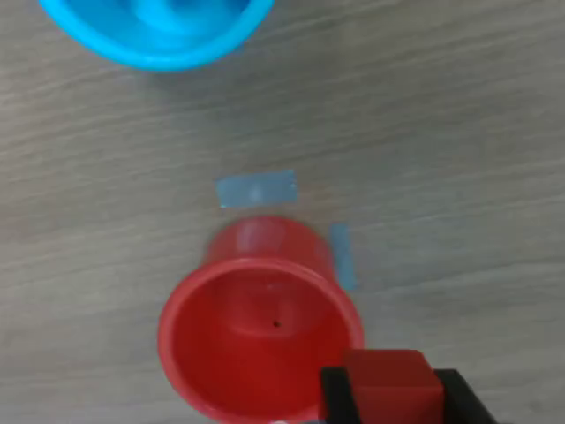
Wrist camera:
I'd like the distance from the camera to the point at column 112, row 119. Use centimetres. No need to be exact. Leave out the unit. 29
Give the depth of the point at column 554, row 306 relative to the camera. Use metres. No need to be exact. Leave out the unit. 0.32
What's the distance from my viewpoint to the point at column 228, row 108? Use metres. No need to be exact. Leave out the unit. 0.28
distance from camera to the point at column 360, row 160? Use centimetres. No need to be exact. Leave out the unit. 29
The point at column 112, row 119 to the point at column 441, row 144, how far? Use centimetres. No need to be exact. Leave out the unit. 18
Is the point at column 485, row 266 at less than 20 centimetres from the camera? no
